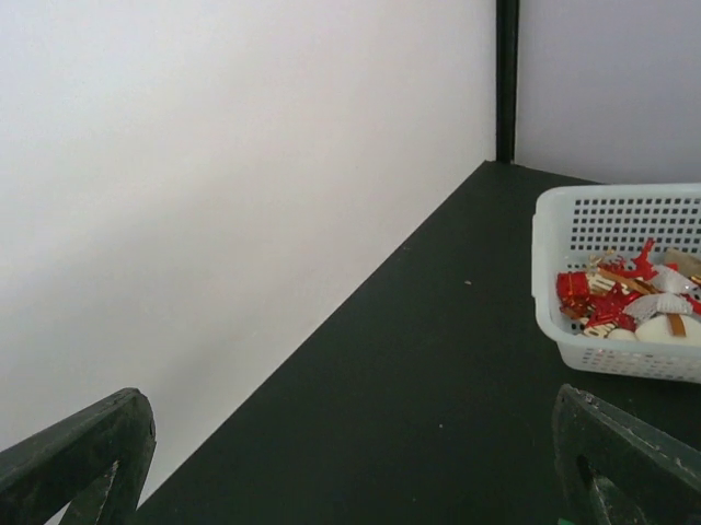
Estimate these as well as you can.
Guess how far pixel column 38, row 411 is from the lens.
It's about 0.381 meters away.

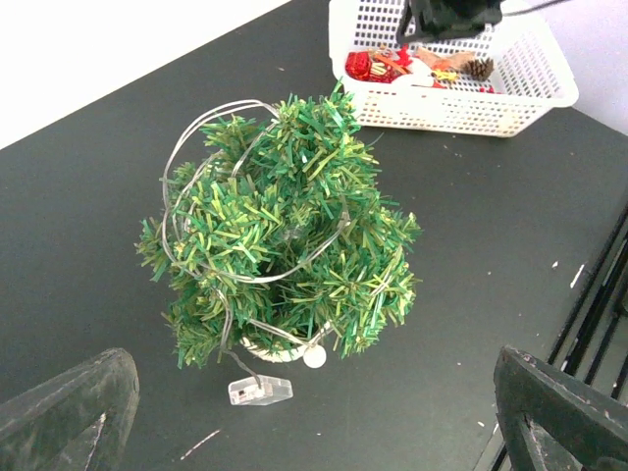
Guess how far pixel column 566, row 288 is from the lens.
It's about 0.493 meters away.

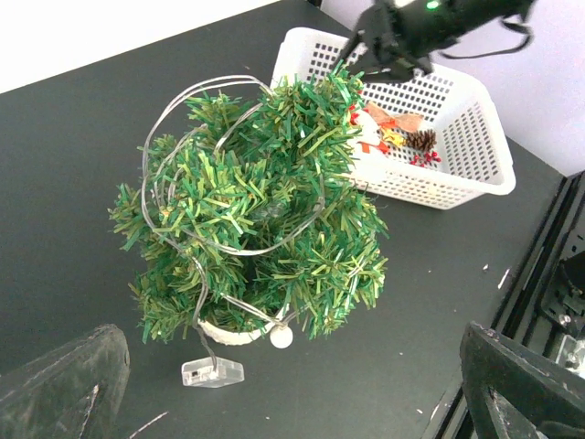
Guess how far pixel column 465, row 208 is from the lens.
It's about 0.585 meters away.

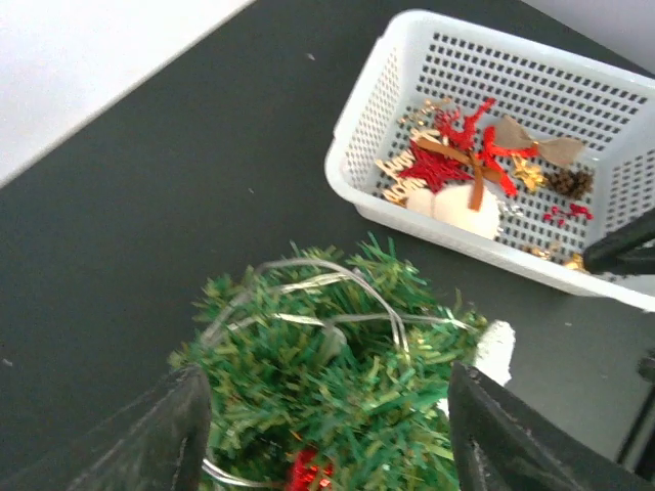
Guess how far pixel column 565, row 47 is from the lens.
It's about 0.599 meters away.

